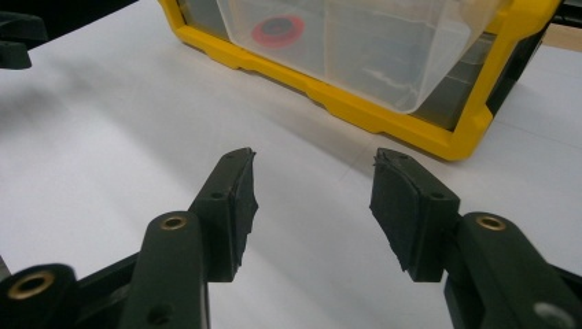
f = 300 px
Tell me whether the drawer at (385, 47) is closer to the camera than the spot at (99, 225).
Yes
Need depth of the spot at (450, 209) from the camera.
2.9 inches
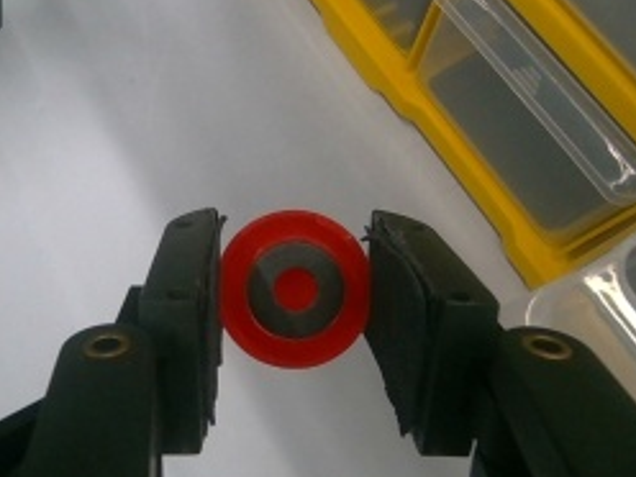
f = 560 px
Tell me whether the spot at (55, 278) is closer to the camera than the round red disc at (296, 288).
No
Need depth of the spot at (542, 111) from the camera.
8.7 inches
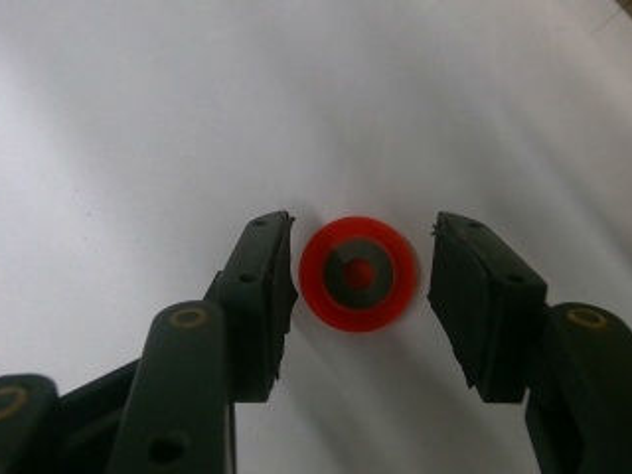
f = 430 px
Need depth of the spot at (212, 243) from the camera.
4.7 inches
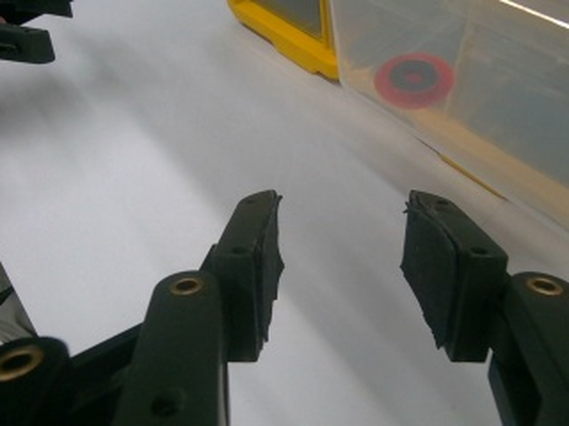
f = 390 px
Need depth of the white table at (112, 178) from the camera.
12.3 inches
